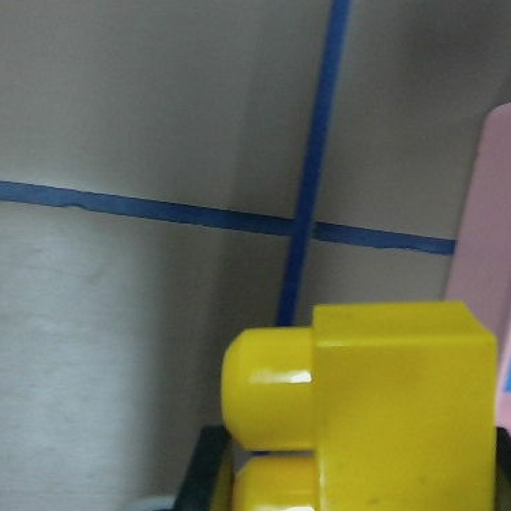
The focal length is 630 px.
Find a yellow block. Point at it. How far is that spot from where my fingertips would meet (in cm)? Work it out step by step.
Where the fingertips would meet: at (360, 452), depth: about 16.0 cm
Yellow block: at (391, 383), depth: about 12.7 cm
Forward = object depth - fingertip depth = 12.7 - 16.0 = -3.3 cm
Right of the fingertips: about 0.4 cm
Down from the fingertips: about -2.6 cm
Straight-line distance = sqrt(forward^2 + right^2 + down^2) = sqrt((-3.3)^2 + 0.4^2 + (-2.6)^2) = 4.2 cm
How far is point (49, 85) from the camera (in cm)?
31.1
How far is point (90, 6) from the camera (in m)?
0.309
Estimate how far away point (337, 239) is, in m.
0.340
